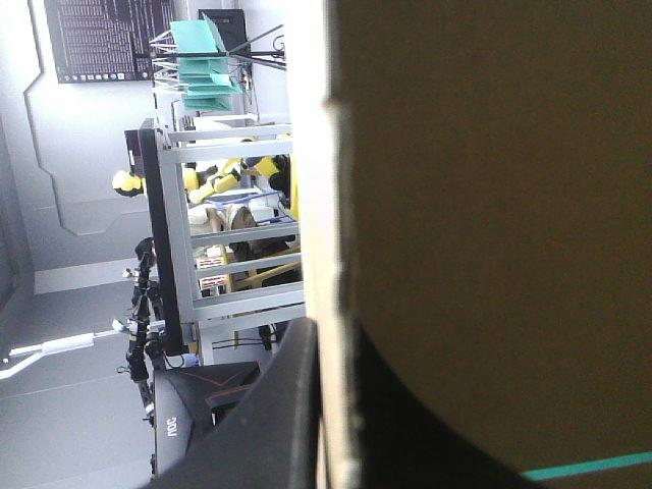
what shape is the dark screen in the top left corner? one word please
rectangular

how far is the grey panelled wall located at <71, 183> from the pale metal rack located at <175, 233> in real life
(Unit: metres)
4.05 m

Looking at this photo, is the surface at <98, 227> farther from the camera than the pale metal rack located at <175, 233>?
yes

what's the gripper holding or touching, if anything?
can't tell from this view

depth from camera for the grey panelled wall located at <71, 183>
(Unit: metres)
5.14 m

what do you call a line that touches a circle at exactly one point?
it's called a tangent.

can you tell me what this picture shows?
a sideways view of a workspace with a big brown surface up close on the right, and a pale metal frame, yellow and black equipment, a monitor and a grey wall on the left.

